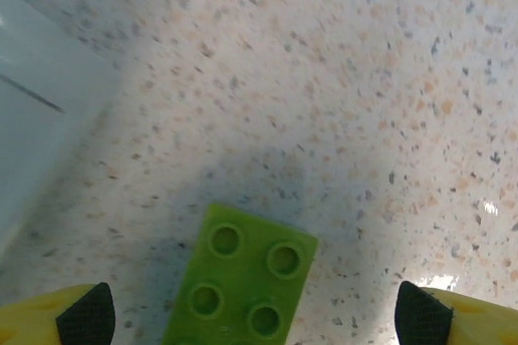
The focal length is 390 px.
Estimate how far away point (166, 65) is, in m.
0.126
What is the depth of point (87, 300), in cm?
8.0
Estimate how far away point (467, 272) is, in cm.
12.3
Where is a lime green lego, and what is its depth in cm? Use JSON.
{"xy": [235, 306], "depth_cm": 10.1}
